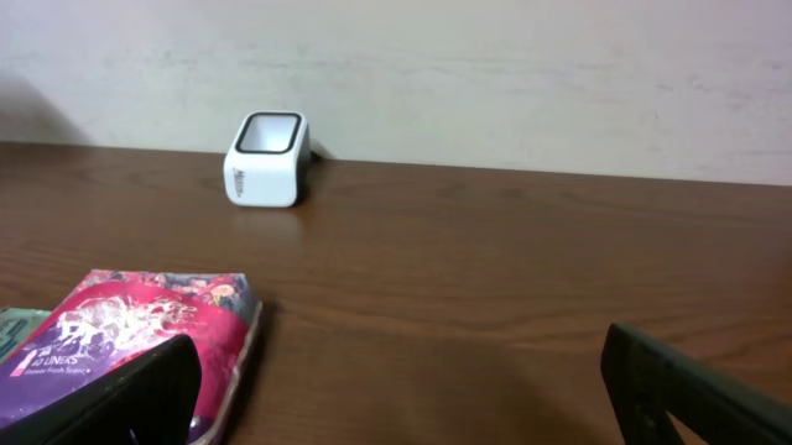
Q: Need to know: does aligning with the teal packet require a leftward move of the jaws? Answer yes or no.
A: Yes.
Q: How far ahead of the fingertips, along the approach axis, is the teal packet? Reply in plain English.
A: About 152mm along the axis.
